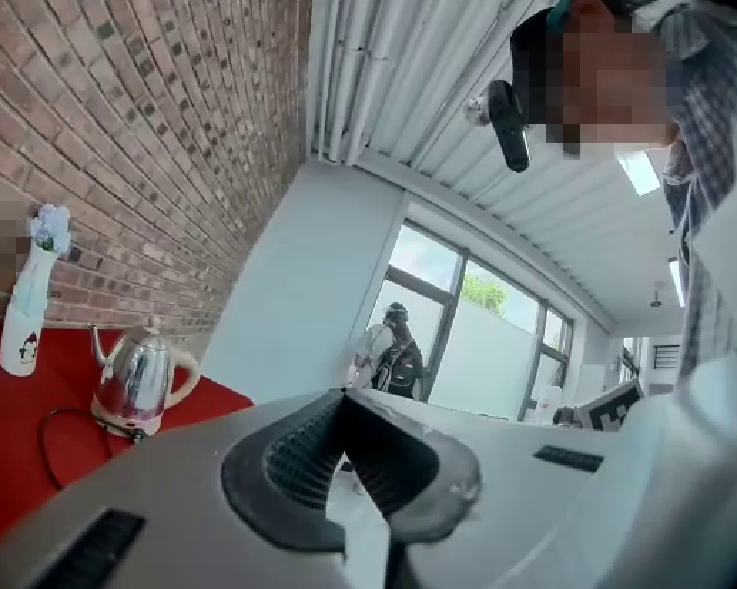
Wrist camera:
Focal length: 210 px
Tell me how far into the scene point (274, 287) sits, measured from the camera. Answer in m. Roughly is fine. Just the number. 1.6
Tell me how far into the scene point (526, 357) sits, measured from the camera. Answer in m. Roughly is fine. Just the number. 2.7
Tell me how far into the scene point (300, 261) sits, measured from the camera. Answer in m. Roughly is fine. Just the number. 1.7
